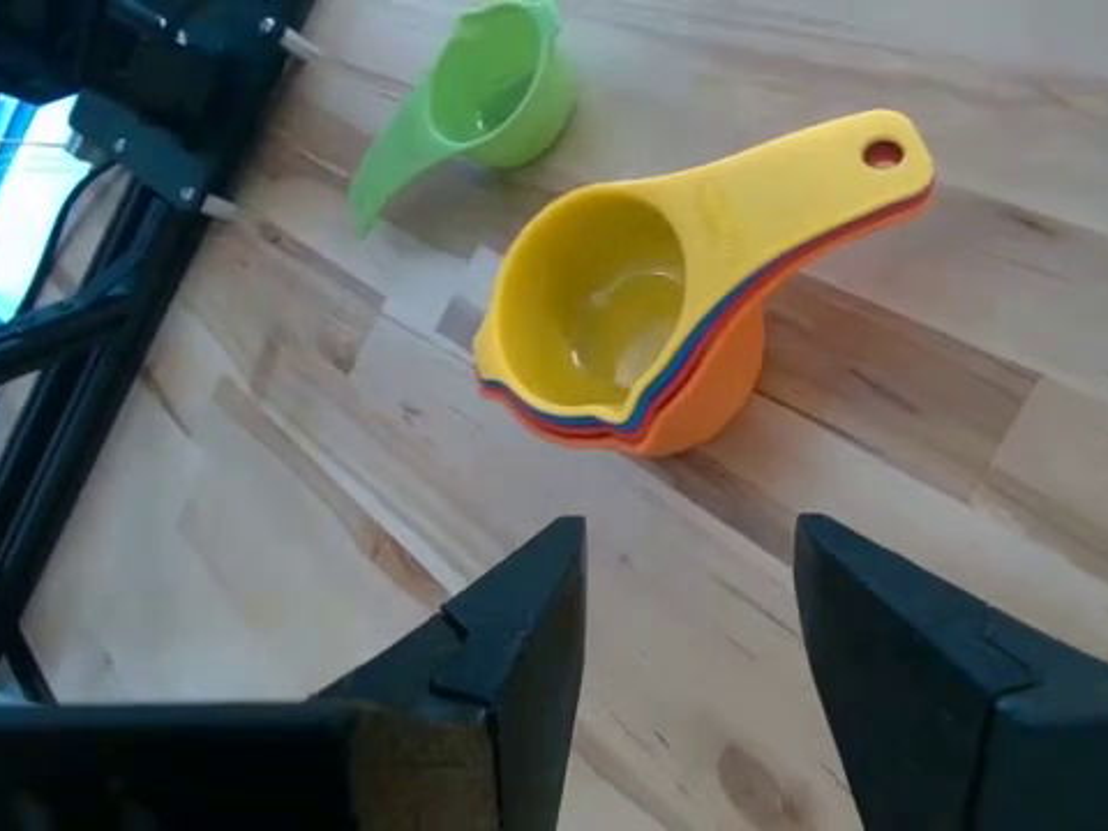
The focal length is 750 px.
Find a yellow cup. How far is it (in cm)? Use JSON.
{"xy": [647, 264], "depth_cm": 24.5}
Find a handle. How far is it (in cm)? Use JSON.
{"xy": [407, 151], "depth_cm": 32.8}
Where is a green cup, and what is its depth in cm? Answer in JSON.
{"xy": [488, 107], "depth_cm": 34.2}
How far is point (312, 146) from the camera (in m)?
0.420
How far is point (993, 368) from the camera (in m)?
0.223
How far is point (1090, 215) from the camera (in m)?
0.217
